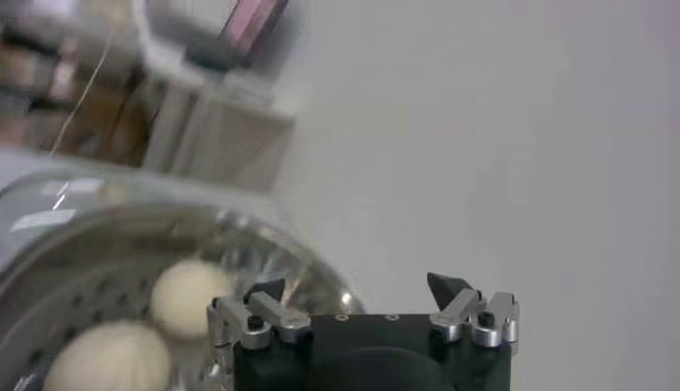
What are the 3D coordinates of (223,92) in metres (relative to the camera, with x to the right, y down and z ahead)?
(-0.267, -0.244, 0.782)

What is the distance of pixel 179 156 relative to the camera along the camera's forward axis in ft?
3.635

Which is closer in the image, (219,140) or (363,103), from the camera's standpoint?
(363,103)

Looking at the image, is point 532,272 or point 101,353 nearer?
point 101,353

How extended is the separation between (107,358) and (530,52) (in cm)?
59.1

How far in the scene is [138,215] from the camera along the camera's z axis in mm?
331

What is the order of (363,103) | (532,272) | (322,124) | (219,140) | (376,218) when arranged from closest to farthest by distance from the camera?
(532,272), (376,218), (363,103), (322,124), (219,140)

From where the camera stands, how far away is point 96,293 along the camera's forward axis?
0.315 m

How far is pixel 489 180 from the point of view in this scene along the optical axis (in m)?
0.504

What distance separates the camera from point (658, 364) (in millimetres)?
345

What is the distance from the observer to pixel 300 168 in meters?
0.863

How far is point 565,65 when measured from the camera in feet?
1.492

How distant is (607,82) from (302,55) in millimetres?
716

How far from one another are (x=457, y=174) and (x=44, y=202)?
0.660 metres

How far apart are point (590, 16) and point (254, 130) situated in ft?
2.819

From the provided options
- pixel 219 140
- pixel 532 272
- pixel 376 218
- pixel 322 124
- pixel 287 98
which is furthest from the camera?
pixel 219 140

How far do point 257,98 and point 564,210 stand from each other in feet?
2.264

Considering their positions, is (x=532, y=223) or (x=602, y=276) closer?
(x=602, y=276)

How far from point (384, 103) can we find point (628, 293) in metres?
0.485

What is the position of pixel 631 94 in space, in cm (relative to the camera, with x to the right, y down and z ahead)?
(33.2, -12.4, 39.8)

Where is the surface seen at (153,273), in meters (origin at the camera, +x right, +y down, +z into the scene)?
(-0.197, 0.074, 0.362)

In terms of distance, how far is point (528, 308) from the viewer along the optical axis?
1.443 feet

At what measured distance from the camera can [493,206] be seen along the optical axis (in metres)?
0.494
